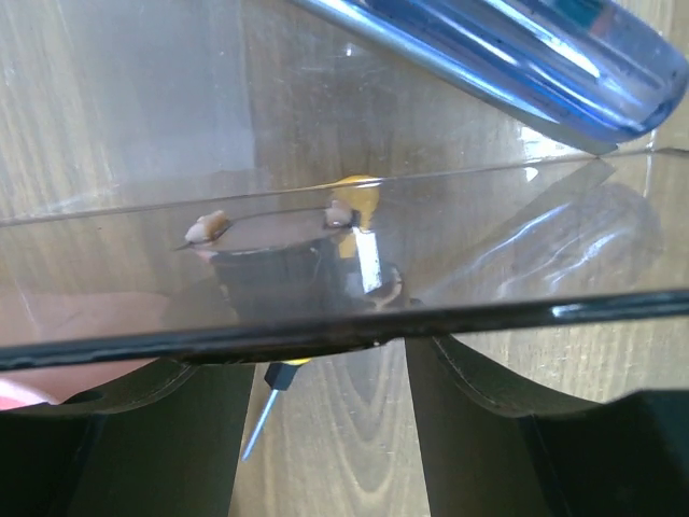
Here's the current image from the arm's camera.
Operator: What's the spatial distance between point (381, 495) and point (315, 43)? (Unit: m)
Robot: approximately 0.219 m
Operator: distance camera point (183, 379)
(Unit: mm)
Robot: approximately 85 mm
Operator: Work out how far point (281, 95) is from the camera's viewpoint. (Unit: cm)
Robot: approximately 16.1 cm
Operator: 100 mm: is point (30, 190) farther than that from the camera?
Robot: yes
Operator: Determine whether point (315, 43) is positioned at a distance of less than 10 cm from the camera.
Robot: no
